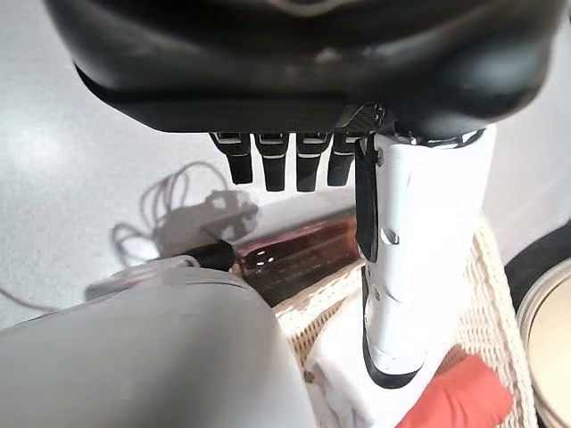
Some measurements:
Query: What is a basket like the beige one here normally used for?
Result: Holding or carrying things
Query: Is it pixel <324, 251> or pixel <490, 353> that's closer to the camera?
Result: Pixel <324, 251>.
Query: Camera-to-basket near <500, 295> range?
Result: 0.342 m.
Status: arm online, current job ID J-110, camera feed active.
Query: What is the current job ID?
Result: The current job ID is J-110.
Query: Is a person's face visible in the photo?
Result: No, no face is visible.
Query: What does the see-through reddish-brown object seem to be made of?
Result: Glass or clear plastic
